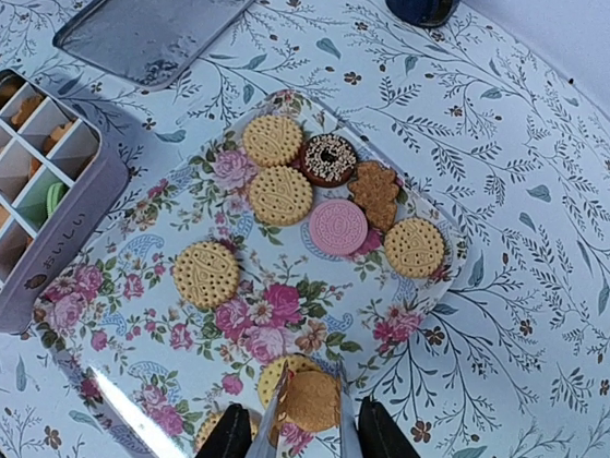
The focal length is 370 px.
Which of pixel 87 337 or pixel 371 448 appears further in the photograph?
pixel 87 337

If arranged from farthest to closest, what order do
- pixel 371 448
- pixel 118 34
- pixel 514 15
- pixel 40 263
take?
pixel 514 15
pixel 118 34
pixel 40 263
pixel 371 448

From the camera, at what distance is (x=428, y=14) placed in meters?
0.344

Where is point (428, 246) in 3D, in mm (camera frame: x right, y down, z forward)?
(94, 14, 274)

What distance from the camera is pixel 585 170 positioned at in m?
0.333

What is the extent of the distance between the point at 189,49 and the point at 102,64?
0.313 ft

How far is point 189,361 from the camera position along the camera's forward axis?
24.4 cm

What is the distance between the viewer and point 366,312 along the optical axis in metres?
0.266

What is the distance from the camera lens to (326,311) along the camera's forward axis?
0.867 ft

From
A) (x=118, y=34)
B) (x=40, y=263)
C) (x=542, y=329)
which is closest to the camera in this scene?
(x=40, y=263)

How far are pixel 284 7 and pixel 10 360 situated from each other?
0.440m

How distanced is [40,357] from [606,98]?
701mm

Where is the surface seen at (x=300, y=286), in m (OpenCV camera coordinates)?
(-0.003, 0.042, 0.268)

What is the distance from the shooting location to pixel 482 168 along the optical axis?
318 millimetres

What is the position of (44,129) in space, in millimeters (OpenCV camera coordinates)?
(-224, -86, 258)

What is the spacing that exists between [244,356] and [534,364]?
0.243 meters

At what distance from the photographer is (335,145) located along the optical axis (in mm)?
288

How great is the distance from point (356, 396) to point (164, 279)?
16.5cm

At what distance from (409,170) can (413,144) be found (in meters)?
0.027

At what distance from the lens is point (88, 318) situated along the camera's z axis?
246mm

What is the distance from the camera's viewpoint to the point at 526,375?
10.33 inches

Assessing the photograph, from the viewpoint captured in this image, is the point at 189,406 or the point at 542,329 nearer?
the point at 189,406
